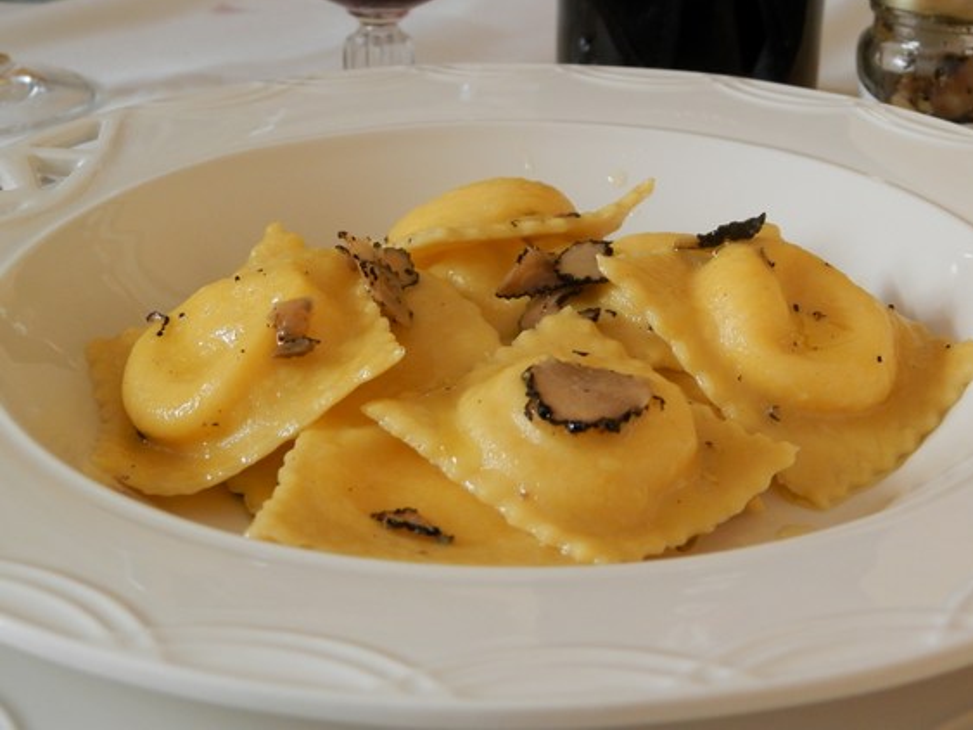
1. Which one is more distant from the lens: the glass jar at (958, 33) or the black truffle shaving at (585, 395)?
The glass jar
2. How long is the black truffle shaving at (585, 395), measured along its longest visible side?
2.5cm
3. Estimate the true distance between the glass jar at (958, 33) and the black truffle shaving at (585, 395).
19.4cm
